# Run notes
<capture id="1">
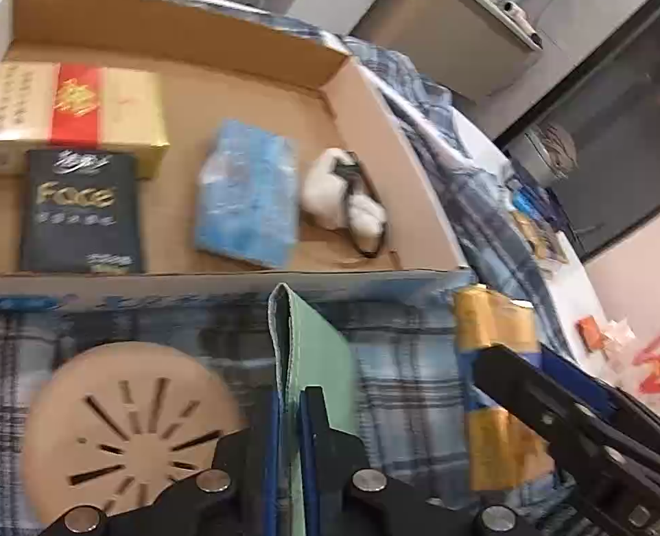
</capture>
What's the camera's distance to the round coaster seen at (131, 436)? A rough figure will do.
11 centimeters
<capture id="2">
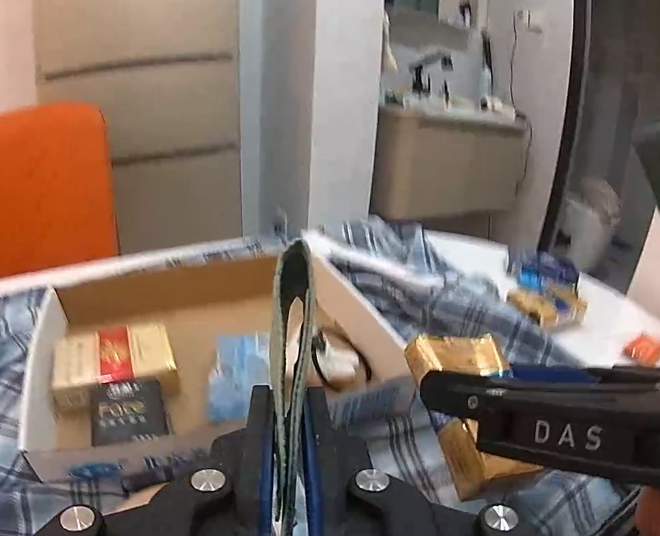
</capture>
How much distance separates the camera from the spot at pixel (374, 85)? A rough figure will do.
127 centimeters
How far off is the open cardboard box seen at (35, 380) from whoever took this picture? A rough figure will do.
21 centimeters
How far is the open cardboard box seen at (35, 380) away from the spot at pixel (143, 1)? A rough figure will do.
95 centimeters
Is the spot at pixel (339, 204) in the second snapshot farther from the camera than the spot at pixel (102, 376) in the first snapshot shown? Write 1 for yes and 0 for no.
1
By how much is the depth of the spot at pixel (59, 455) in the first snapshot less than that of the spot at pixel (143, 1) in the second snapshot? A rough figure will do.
69 centimeters
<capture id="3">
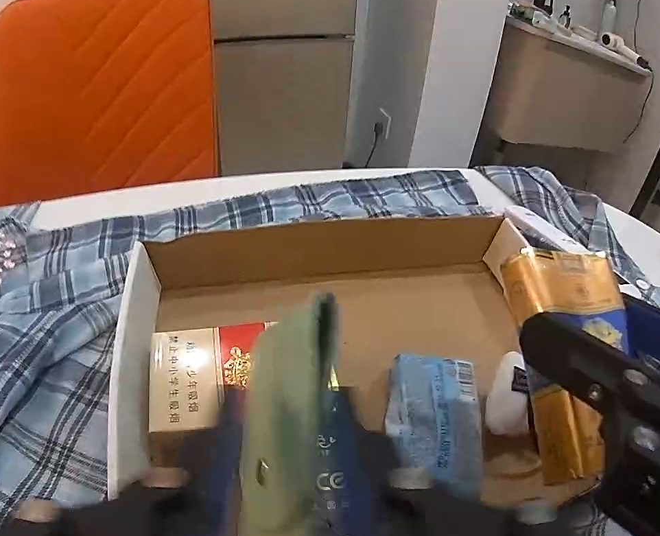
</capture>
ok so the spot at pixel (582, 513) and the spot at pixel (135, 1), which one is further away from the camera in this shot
the spot at pixel (135, 1)
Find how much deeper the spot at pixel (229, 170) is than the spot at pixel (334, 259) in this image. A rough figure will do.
76 centimeters
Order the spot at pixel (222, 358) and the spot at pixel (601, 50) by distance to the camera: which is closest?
the spot at pixel (222, 358)
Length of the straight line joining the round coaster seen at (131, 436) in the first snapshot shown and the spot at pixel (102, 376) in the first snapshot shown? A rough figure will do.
2 centimeters
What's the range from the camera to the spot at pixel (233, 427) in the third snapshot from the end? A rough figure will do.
14 centimeters
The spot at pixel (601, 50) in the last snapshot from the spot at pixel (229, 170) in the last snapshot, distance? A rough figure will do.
137 centimeters
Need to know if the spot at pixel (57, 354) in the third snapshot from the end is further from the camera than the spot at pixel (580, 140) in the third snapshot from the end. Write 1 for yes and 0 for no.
0
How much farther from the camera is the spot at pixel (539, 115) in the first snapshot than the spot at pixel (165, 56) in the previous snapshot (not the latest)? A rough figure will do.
88 centimeters
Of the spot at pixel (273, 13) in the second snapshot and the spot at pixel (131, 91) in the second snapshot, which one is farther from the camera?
the spot at pixel (273, 13) in the second snapshot
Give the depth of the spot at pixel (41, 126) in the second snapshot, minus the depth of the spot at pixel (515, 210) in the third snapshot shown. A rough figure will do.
15 centimeters
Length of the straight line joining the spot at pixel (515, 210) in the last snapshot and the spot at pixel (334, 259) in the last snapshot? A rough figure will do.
19 centimeters
